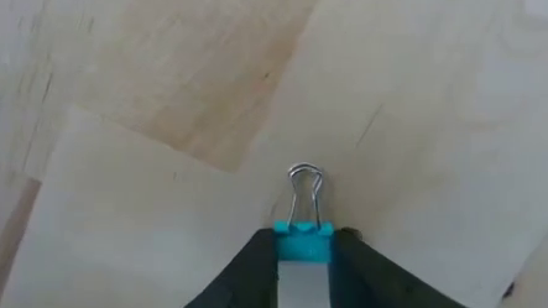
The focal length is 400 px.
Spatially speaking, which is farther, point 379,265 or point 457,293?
point 457,293

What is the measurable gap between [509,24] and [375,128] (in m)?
0.037

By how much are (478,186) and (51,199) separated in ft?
0.345

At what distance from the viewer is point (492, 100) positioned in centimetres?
9.4

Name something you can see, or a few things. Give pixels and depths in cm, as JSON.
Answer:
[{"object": "teal binder clip", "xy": [304, 236], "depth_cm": 9.6}]

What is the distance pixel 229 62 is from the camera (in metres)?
0.090

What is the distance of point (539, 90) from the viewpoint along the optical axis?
0.094 metres

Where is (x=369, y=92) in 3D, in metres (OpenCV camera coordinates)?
(0.022, -0.014, 0.093)

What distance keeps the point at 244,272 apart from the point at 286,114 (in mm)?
37

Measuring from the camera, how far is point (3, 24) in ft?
0.286

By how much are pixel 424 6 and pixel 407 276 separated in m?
0.058

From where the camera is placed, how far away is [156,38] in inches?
3.50

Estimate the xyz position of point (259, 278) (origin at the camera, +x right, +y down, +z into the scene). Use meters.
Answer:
(-0.003, 0.023, 0.074)

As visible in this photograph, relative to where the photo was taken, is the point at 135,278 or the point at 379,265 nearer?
the point at 379,265

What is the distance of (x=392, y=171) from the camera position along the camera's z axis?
97 mm

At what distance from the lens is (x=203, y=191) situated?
0.097 m

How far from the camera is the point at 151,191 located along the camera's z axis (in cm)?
9.7
